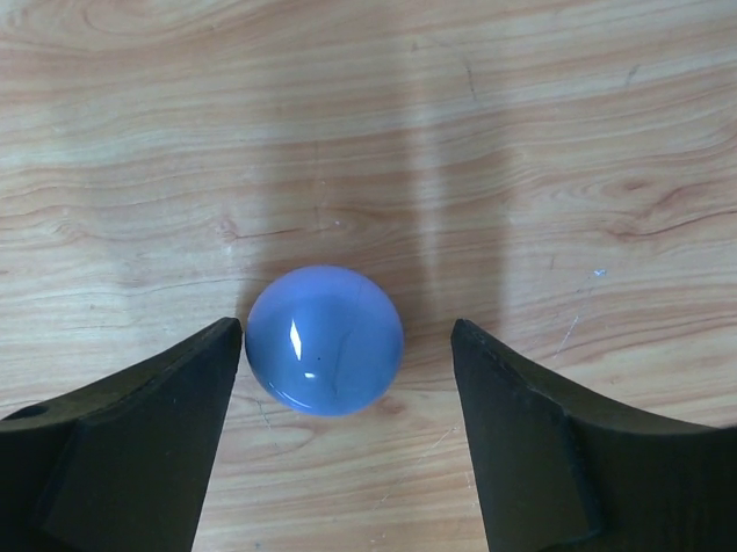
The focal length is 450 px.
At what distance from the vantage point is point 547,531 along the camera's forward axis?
78mm

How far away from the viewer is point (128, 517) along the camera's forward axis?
0.08 meters

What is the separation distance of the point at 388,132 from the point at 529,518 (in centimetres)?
10.4

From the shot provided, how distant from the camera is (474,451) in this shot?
12.5cm

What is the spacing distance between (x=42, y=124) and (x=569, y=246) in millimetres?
168

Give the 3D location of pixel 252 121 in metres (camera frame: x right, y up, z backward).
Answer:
(-0.035, 0.046, -0.134)

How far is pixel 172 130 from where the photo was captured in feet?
0.44

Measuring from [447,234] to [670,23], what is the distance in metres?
0.08

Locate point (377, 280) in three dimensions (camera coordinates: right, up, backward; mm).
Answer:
(3, -1, -148)

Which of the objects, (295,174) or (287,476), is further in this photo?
(287,476)

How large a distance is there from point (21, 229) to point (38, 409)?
9.8 centimetres

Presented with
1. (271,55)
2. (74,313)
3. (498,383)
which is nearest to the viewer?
(498,383)

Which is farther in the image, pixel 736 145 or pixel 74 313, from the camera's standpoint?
pixel 74 313

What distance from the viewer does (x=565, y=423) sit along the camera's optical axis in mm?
70

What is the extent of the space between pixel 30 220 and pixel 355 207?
107 millimetres

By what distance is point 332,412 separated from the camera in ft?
0.45

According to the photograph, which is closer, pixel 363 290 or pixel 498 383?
pixel 498 383

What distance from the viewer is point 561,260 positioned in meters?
0.14

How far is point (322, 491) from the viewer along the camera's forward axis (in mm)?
175

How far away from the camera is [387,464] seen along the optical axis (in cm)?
17.0

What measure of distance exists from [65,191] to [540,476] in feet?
0.51

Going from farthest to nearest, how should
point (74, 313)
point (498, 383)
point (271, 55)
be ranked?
point (74, 313) → point (271, 55) → point (498, 383)

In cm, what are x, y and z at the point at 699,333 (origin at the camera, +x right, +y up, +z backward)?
(11.1, -1.9, -15.0)
